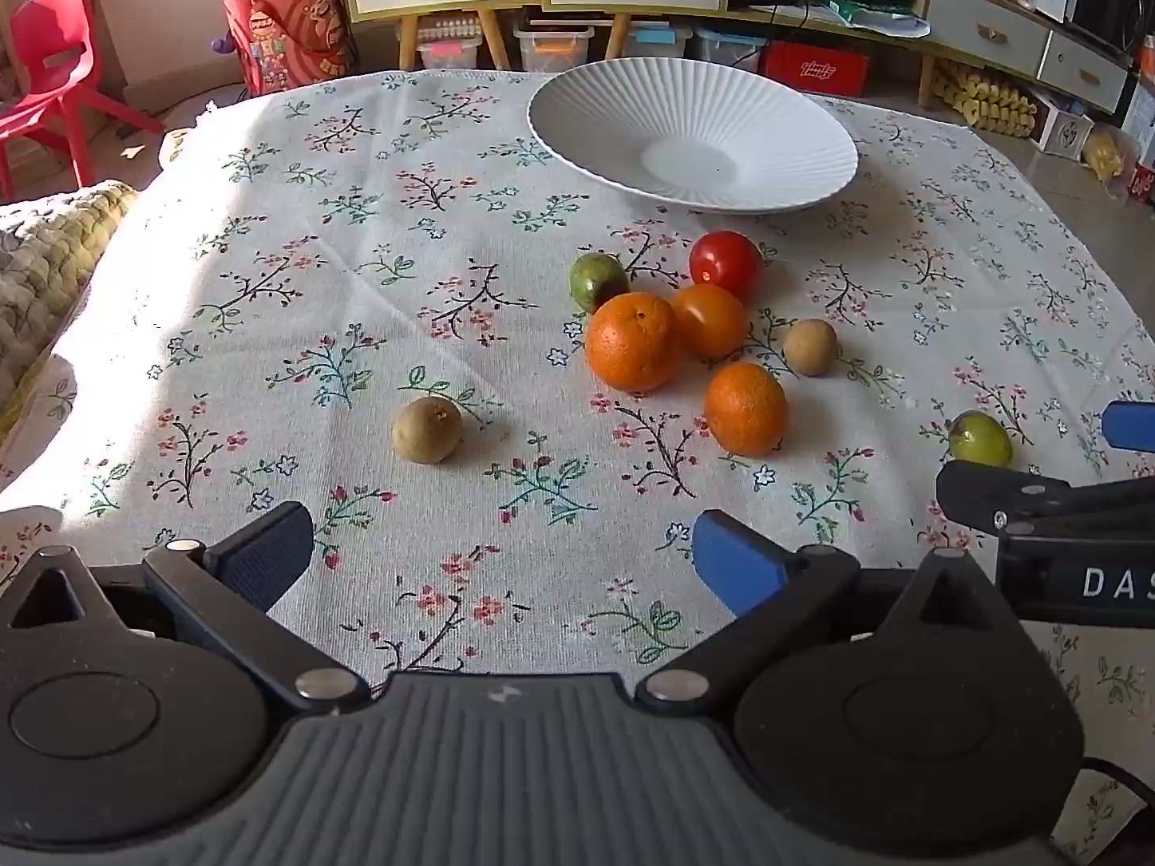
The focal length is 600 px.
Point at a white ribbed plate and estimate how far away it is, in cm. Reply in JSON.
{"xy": [586, 108], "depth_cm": 36.8}
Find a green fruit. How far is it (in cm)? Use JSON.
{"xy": [598, 282], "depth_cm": 26.0}
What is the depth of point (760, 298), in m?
0.278
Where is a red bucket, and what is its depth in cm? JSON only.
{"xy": [282, 29], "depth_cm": 101.9}
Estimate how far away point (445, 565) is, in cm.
20.1
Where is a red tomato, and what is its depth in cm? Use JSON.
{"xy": [725, 264], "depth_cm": 26.3}
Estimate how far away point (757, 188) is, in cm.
32.4
